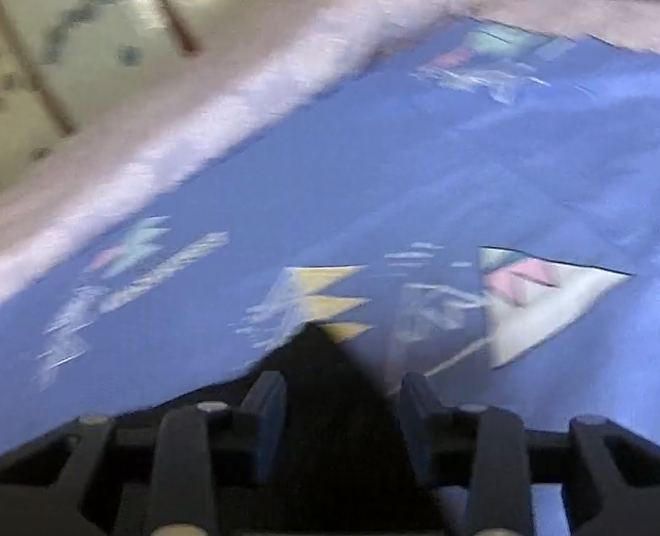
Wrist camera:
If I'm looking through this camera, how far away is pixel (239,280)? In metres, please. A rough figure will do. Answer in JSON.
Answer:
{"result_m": 0.50}
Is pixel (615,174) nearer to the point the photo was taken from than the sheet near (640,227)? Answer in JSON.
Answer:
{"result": false}
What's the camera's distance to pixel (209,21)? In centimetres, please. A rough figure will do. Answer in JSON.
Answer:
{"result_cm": 198}
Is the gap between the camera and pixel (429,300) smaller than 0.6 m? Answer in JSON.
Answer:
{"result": true}
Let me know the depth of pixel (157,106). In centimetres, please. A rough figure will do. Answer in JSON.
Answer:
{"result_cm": 109}
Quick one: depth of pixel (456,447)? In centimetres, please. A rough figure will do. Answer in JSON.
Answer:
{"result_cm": 9}
